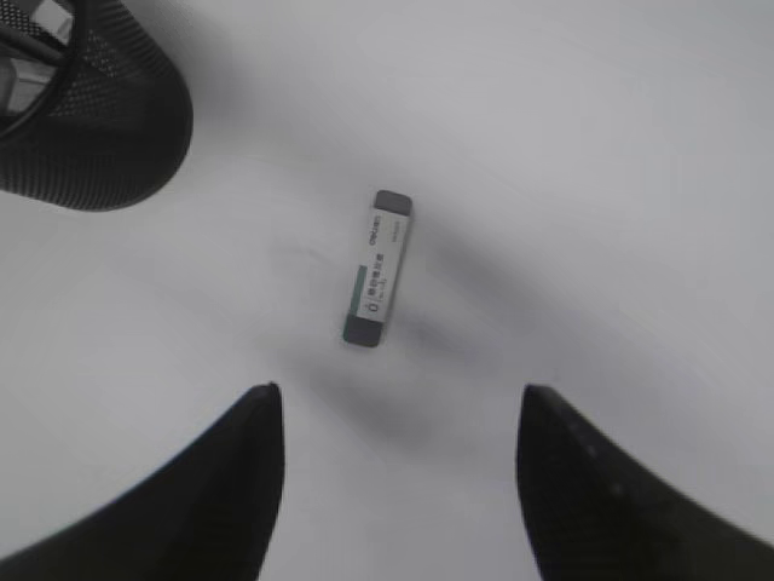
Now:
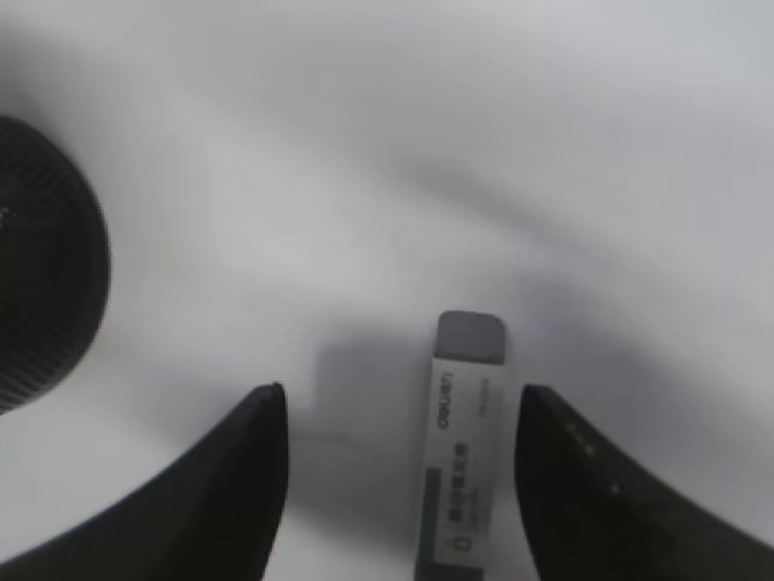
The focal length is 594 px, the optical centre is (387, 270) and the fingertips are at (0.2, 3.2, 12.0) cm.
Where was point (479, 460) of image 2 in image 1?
[389, 264]
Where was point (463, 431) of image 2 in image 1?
[382, 249]
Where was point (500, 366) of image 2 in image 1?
[406, 216]
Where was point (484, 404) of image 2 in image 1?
[395, 235]
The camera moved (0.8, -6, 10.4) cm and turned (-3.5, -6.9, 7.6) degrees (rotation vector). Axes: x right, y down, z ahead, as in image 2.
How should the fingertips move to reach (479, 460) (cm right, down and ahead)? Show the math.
Match in image 1: (389, 264)
Lens distortion: small
Without the rotation = (389, 264) rotated by (3.5, 6.9, -7.6) degrees = (458, 223)
Parallax in y = 223 - 460 = -237 px
Pixels from centre = 223 - 270 = -47 px
Depth = (focal length * move down - pixels from centre * move ahead) / parallax = (594 * (-6) - (-47) * 10.4) / (-237) = (-3564 - (-488.8)) / (-237) = -3075.2 / (-237) = 13.0 cm
Right of the camera = (x - centre x) * depth / focal length = (479 - 387) * 13.0 / 594 = 2.0 cm
Down from the camera = (y - centre y) * depth / focal length = (460 - 270) * 13.0 / 594 = 4.2 cm
Offset = (right, down, depth) - fingertips = (2.0, 4.2, 13.0) - (0.2, 3.2, 12.0) = (1.8, 1.0, 1.0) cm
Between the fingers? maybe
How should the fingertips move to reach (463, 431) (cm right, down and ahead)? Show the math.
Match in image 1: (382, 249)
Lens distortion: small
Without the rotation = (382, 249) rotated by (3.5, 6.9, -7.6) degrees = (449, 208)
Parallax in y = 208 - 431 = -223 px
Pixels from centre = 208 - 270 = -62 px
Depth = (focal length * move down - pixels from centre * move ahead) / parallax = (594 * (-6) - (-62) * 10.4) / (-223) = (-3564 - (-644.8)) / (-223) = -2919.2 / (-223) = 13.1 cm
Right of the camera = (x - centre x) * depth / focal length = (463 - 387) * 13.1 / 594 = 1.7 cm
Down from the camera = (y - centre y) * depth / focal length = (431 - 270) * 13.1 / 594 = 3.6 cm
Offset = (right, down, depth) - fingertips = (1.7, 3.6, 13.1) - (0.2, 3.2, 12.0) = (1.5, 0.4, 1.1) cm
Between the fingers? maybe
